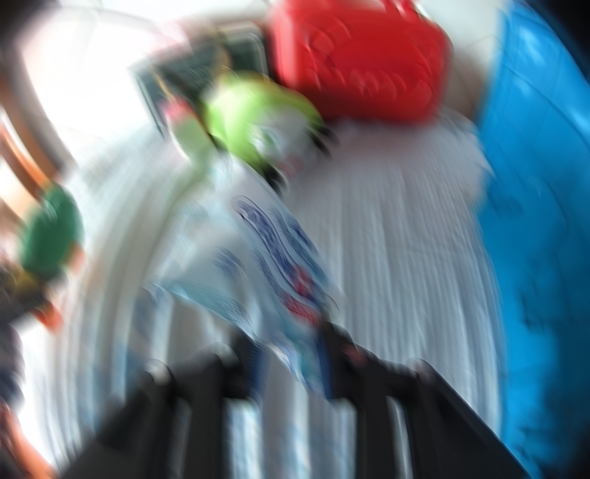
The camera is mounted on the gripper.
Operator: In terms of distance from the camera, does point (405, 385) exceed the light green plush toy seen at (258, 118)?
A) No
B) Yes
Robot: A
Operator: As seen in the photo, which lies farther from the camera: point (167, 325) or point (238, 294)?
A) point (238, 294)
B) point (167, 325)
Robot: B
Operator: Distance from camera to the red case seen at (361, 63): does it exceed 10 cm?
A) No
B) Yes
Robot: B
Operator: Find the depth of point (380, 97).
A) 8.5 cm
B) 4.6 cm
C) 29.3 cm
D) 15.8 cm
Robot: C
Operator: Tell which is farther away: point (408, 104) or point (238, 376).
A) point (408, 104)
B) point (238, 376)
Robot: A
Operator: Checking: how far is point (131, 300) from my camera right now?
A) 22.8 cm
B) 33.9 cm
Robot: A
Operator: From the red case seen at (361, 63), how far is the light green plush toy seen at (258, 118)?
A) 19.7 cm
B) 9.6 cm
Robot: A
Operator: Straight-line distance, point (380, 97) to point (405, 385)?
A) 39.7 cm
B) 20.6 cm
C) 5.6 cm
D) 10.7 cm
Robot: A
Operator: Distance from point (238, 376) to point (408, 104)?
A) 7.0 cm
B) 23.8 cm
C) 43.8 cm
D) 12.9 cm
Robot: C
